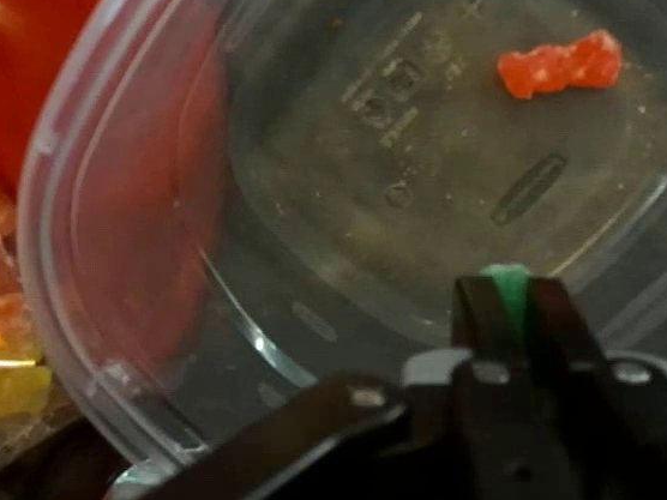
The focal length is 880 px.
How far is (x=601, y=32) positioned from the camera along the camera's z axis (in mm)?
217

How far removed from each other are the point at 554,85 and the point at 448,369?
106 mm

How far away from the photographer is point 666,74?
222mm

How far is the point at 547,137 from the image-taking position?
0.755ft

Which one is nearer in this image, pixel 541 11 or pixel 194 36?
pixel 194 36

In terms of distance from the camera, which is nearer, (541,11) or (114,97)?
(114,97)

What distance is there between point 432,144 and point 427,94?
13mm

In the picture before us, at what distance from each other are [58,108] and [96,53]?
0.012m

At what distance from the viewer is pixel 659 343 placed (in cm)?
22.7

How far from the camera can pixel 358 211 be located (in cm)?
23.8

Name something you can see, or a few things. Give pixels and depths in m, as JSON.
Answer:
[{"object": "green gummy", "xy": [506, 278], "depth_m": 0.169}]

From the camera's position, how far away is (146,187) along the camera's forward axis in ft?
0.622

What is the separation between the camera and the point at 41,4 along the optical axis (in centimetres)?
21.5

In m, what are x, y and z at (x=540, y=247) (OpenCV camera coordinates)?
(0.057, -0.001, 0.241)

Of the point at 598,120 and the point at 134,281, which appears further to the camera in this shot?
the point at 598,120

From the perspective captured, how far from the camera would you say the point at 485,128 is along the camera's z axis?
230mm

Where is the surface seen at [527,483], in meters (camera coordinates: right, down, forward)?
(0.021, 0.025, 0.095)

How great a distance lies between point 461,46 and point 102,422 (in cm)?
12.6
